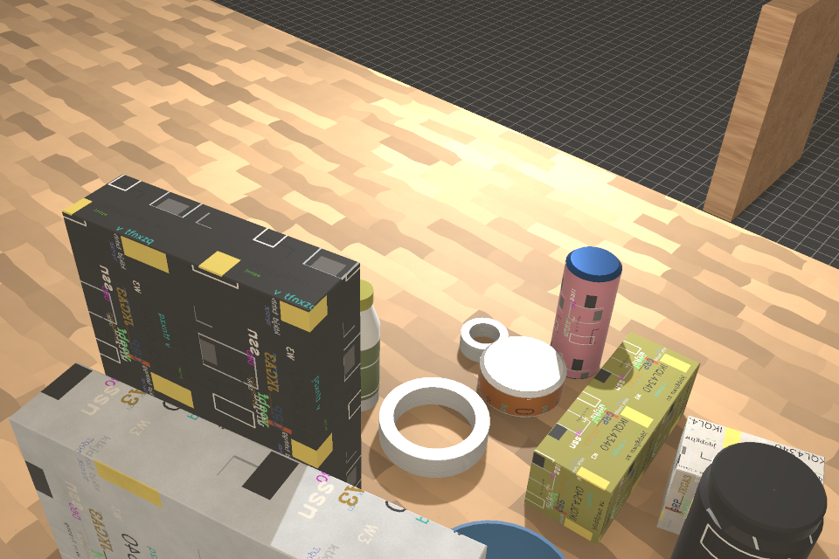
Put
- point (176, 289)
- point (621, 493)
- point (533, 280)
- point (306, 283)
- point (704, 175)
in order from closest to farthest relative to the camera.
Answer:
point (306, 283), point (176, 289), point (621, 493), point (533, 280), point (704, 175)

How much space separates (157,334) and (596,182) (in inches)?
28.88

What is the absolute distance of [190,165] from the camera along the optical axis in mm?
1159

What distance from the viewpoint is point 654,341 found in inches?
35.98

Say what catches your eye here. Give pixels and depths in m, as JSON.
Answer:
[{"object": "jar", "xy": [753, 507], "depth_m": 0.567}]

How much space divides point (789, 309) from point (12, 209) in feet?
3.083

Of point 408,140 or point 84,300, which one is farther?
point 408,140

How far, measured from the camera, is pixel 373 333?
76.5 centimetres

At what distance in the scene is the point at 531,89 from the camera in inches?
108.33

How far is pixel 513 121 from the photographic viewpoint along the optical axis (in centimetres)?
257.3

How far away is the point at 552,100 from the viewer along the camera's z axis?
2.693m

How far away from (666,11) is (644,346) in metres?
2.870

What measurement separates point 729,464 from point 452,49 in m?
2.562

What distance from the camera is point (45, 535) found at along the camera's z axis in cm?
69.8

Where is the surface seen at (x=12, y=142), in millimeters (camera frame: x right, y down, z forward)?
(-568, -191, 1189)

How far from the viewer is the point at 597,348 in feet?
2.746

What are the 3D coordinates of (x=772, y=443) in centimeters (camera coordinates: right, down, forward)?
(29.2, 13.6, 70.4)

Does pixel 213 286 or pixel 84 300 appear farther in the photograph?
pixel 84 300
